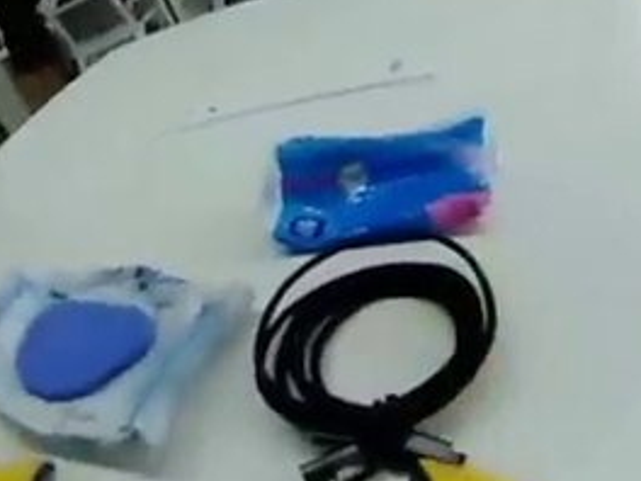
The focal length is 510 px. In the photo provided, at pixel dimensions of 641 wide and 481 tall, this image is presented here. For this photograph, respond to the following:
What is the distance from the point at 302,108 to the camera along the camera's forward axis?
0.46 m

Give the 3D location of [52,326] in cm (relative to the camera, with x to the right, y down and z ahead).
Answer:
(-17.2, 5.7, 29.3)

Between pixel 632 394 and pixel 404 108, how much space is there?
0.29 metres

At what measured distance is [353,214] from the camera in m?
0.30

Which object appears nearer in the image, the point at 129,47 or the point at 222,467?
the point at 222,467

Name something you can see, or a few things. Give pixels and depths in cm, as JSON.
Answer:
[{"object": "flat packet", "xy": [88, 355], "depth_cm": 26.2}, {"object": "blue pouch", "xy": [382, 183], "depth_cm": 30.7}]

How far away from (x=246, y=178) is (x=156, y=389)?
214 mm

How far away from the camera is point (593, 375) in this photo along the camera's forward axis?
7.27 inches

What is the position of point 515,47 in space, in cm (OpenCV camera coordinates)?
(19.3, -18.0, 43.8)

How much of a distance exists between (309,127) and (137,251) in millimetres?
178

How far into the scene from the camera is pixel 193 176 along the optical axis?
423 mm

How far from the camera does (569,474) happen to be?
6.20 inches

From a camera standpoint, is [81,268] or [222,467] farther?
[81,268]

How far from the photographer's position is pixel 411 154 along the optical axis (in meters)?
0.30

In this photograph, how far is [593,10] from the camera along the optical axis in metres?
0.47

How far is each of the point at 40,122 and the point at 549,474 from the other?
36.30 inches

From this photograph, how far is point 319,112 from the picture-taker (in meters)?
0.44

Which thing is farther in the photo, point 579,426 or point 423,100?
point 423,100
